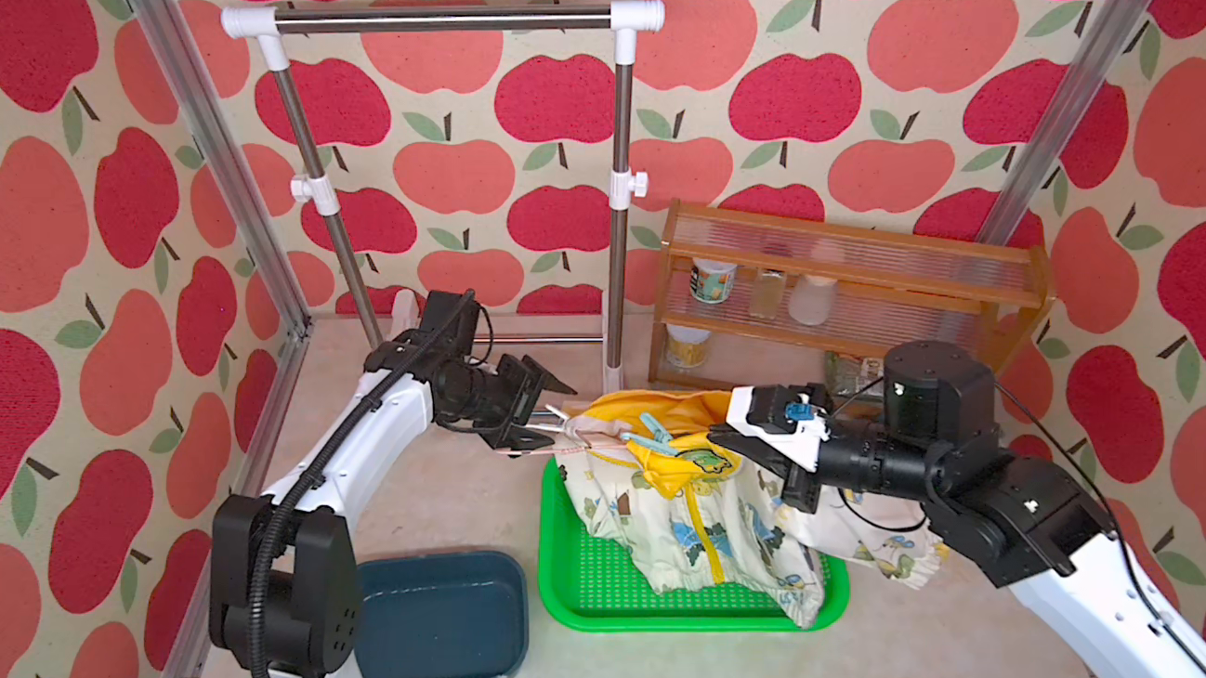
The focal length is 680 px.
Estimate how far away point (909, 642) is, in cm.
87.1
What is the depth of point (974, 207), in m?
1.096
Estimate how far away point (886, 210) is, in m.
1.111
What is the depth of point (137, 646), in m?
0.837
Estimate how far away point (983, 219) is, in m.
1.107
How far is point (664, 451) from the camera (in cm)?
68.0
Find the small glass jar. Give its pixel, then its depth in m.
(768, 281), 0.970 m
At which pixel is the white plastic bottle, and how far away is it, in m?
(812, 297), 1.008 m
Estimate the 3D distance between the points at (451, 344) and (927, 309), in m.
0.766
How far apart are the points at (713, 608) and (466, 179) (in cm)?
73.2
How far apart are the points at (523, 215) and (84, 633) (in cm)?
79.9
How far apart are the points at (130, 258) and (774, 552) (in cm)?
81.3
